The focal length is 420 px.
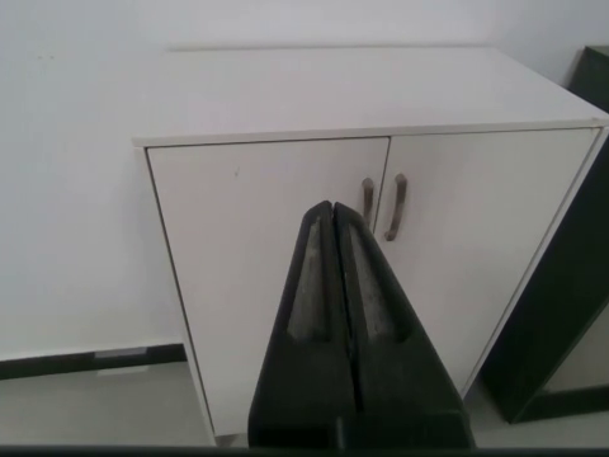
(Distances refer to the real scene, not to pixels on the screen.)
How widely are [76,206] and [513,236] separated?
70.0 cm

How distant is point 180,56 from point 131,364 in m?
0.741

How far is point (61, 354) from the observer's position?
3.048 ft

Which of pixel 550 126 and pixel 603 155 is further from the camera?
pixel 603 155

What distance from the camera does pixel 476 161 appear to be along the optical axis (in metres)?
0.479

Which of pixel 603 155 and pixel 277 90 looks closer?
pixel 277 90

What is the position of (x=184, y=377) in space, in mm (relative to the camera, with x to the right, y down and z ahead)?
(-286, 356, 973)

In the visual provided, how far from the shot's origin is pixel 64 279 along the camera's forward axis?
80.2 centimetres

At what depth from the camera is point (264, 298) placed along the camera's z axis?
1.853ft

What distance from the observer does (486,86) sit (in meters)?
0.528

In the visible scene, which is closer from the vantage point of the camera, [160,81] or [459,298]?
[160,81]

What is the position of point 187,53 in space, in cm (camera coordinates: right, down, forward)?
(-16.8, -25.0, 58.9)

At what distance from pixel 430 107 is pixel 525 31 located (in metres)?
0.326

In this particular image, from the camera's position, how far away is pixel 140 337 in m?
0.942

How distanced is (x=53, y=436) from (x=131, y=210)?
0.543 m

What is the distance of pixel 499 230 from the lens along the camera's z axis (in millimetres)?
565

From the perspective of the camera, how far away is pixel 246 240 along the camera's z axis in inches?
19.49

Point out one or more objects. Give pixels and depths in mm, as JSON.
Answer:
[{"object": "white cabinet", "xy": [263, 140], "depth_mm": 416}]
